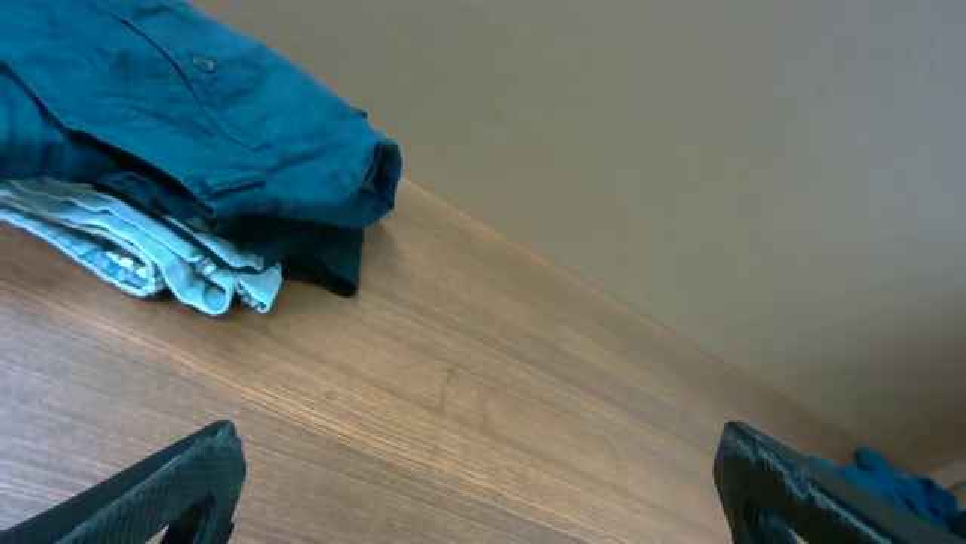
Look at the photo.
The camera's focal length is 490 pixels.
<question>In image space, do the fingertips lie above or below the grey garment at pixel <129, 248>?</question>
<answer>below</answer>
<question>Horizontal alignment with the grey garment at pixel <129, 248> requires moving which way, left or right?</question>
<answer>left</answer>
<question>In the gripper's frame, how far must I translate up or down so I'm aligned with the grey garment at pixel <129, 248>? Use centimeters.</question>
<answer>3.1 down</answer>
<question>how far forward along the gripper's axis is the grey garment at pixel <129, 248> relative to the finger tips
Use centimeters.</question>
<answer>17.0</answer>
